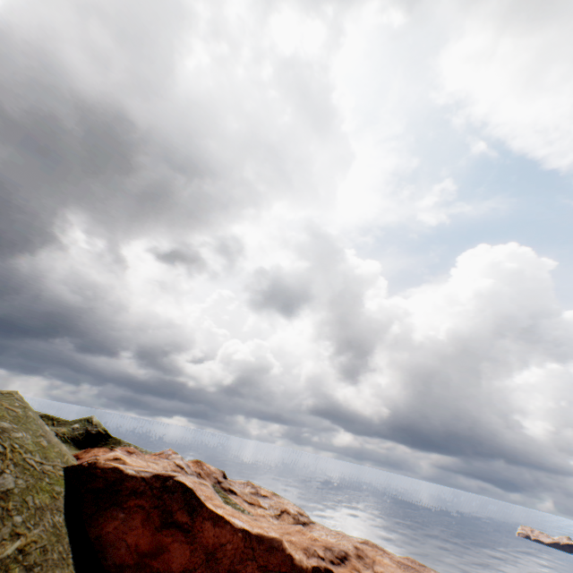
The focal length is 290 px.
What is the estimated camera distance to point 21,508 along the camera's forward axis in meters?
19.5

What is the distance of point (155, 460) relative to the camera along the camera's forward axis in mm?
34562

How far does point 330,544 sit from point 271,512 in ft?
36.3

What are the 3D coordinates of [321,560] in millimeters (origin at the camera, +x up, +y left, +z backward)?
(-29378, -3786, -30672)

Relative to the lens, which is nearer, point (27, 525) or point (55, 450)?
point (27, 525)

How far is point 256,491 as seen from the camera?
45906mm

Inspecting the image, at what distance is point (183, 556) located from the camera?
907 inches

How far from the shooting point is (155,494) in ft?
83.5

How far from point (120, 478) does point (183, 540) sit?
7.62 m

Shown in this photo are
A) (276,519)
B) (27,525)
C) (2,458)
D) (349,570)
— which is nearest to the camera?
(27,525)

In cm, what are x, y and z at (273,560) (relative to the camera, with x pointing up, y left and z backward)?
(-2539, 121, -2659)

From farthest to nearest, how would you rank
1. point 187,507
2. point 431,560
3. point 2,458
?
point 431,560
point 187,507
point 2,458

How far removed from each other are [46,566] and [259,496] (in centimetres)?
3270

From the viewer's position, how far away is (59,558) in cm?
1931

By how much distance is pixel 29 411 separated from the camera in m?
27.0

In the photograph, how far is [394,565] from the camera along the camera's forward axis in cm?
3719

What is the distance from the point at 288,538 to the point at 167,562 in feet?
48.7

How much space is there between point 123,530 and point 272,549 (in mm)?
13499

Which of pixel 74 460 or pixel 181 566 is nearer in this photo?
pixel 181 566

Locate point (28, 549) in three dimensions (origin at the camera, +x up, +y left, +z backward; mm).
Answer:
(-16667, 16383, -18172)

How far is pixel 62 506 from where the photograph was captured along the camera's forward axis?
22.2m

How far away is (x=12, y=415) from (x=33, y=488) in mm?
7618

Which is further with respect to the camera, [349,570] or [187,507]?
[349,570]
